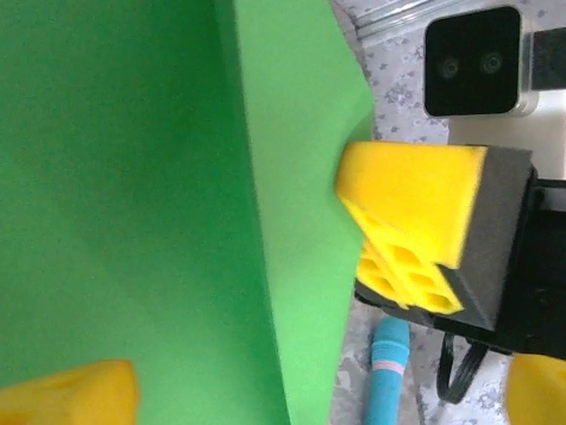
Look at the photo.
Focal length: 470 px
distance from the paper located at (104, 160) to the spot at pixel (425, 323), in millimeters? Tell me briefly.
Around 118 millimeters, point to point.
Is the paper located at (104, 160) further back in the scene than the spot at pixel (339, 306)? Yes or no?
no
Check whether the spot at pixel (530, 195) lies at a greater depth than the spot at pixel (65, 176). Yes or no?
yes
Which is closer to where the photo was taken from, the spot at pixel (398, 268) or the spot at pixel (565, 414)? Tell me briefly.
The spot at pixel (565, 414).
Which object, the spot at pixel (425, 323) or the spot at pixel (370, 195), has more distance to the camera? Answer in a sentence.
The spot at pixel (425, 323) is further away.
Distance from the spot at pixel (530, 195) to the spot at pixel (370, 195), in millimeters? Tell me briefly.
approx 77 millimeters
